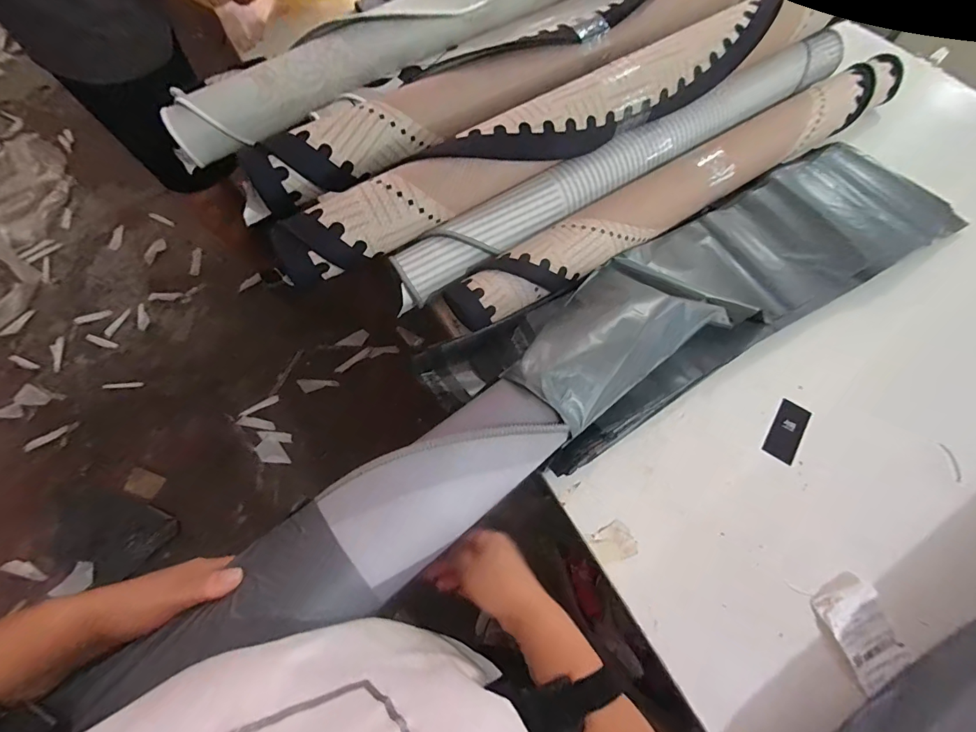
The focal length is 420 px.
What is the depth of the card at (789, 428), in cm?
57.3
